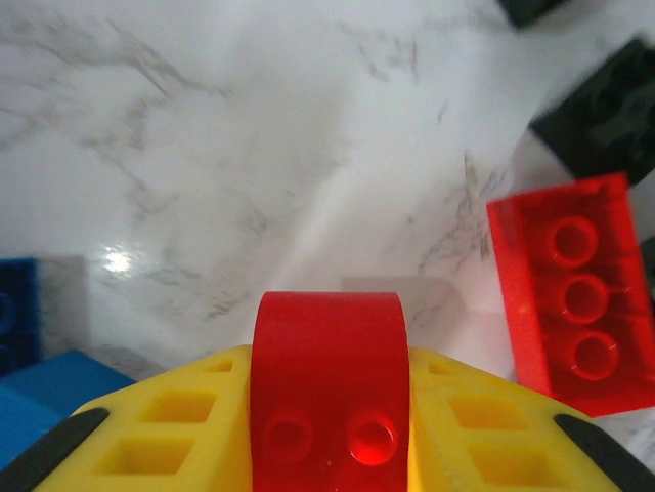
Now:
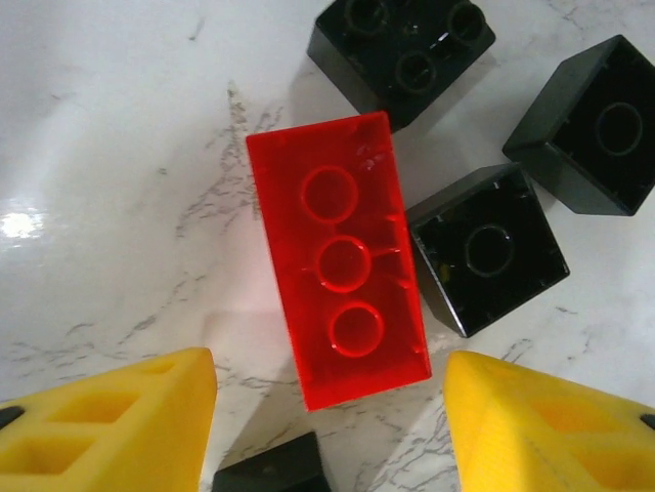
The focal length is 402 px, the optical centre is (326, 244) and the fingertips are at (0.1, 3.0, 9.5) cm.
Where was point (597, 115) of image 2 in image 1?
out of view
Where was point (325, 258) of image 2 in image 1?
[568, 294]
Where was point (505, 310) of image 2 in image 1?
out of view
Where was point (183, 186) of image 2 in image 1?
[426, 232]
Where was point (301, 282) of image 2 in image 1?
[548, 312]
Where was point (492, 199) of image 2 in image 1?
out of view
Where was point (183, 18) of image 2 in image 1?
[432, 101]
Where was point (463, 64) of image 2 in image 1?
out of view
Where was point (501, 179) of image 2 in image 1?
out of view
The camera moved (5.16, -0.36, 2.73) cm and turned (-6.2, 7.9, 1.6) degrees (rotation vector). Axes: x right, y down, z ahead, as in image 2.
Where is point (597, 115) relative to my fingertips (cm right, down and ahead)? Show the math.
Match in image 1: out of view, so can't triangulate
Estimated depth ~ 9.6 cm
Right of the camera = (x - centre x) * depth / focal length = (597 - 326) * 9.6 / 402 = 6.5 cm
Down from the camera = (y - centre y) * depth / focal length = (115 - 244) * 9.6 / 402 = -3.1 cm
From the fingertips = (right, down, depth) - fingertips = (6.5, -3.1, 9.6) - (0.1, 3.0, 9.5) = (6.4, -6.1, 0.1) cm
Would the fingertips close on that exact spot? no
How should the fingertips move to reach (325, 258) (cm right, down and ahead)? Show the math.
Match in image 1: (568, 294)
Lens distortion: small
With the camera's turn undone = (568, 294) rotated by (6.2, -7.9, -1.6) degrees = (497, 243)
Parallax in x = 497 - 325 = 172 px
Pixels from centre = 497 - 326 = 171 px
Depth = (focal length * move right - pixels from centre * move ahead) / parallax = (402 * 5.16 - 171 * 2.73) / 172 = (2074.32 - 466.83) / 172 = 1607.49 / 172 = 9.3 cm
Right of the camera = (x - centre x) * depth / focal length = (325 - 326) * 9.3 / 402 = 0.0 cm
Down from the camera = (y - centre y) * depth / focal length = (258 - 244) * 9.3 / 402 = 0.3 cm
From the fingertips = (right, down, depth) - fingertips = (0.0, 0.3, 9.3) - (0.1, 3.0, 9.5) = (-0.1, -2.7, -0.2) cm
Would the fingertips close on that exact spot? no
